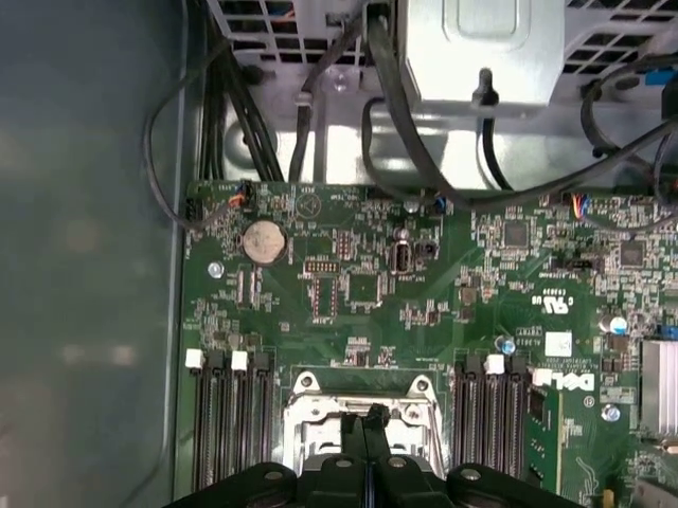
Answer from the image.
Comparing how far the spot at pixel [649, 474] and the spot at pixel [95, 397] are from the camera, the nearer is the spot at pixel [95, 397].
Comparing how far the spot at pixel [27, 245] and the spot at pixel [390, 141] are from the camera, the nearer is the spot at pixel [27, 245].
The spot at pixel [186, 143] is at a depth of 20.9 cm.
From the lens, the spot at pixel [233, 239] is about 20.7 cm away.
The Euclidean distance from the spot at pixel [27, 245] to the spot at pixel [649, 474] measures 27.7 cm.
